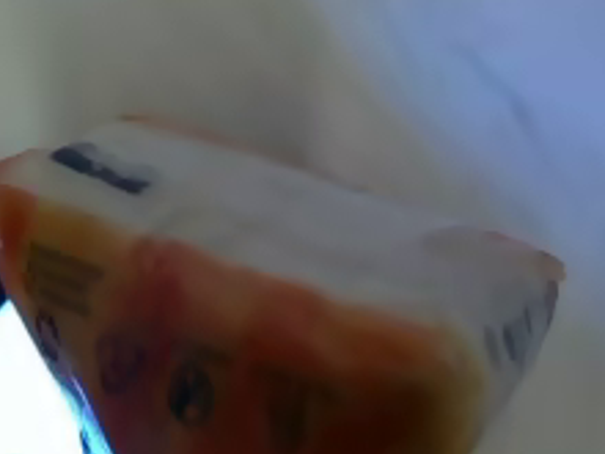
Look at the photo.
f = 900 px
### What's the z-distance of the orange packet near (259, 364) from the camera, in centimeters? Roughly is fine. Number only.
7

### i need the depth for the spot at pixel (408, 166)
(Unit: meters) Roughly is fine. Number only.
0.20

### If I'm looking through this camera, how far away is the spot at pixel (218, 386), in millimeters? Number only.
70

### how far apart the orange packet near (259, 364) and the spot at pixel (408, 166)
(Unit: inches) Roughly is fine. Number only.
5

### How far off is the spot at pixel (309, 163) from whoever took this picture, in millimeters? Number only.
207

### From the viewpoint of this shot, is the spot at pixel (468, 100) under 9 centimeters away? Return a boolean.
False

